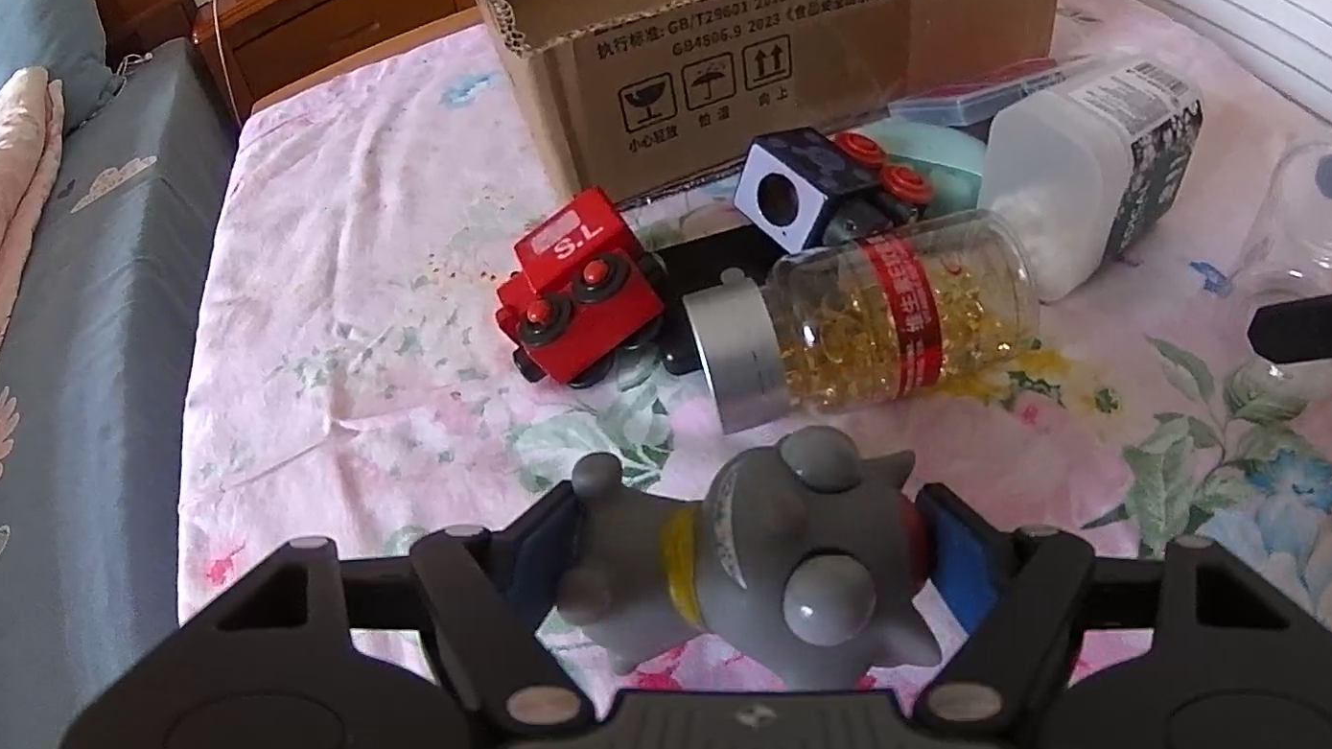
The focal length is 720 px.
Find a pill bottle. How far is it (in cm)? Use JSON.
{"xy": [903, 311], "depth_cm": 17.7}
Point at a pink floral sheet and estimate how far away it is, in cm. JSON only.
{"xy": [360, 407], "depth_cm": 21.9}
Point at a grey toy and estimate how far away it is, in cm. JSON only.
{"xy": [802, 553], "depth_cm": 12.0}
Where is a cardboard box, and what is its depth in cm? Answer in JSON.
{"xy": [685, 12], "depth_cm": 22.4}
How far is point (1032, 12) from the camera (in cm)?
29.9
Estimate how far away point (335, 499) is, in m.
0.196
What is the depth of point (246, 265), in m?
0.278
